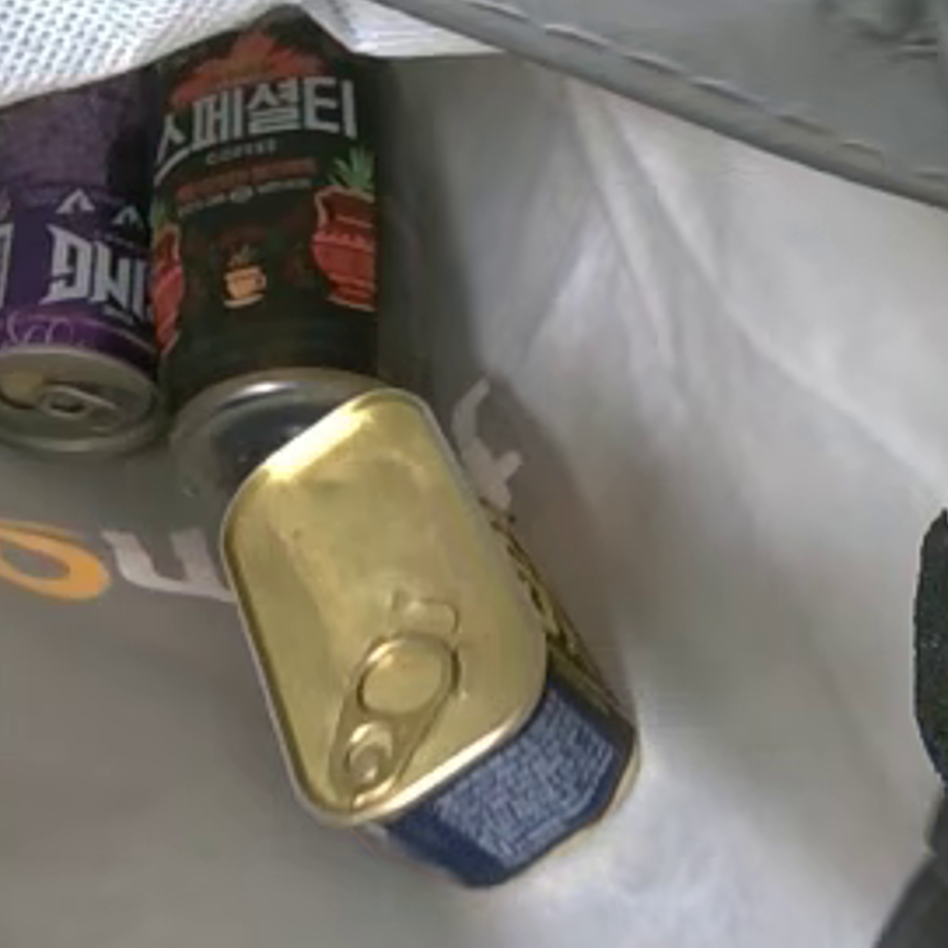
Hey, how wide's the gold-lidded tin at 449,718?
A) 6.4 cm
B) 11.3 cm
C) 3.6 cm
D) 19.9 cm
A) 6.4 cm
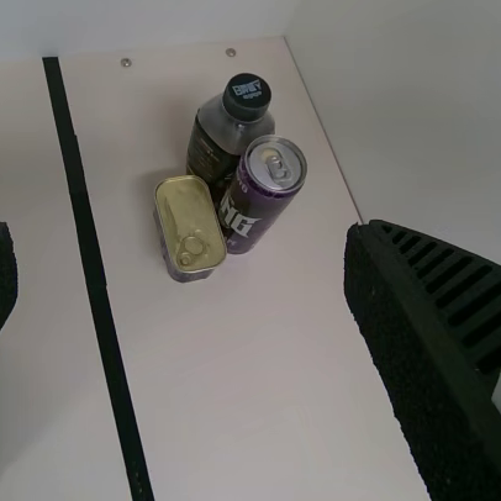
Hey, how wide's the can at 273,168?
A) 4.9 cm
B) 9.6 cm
A) 4.9 cm
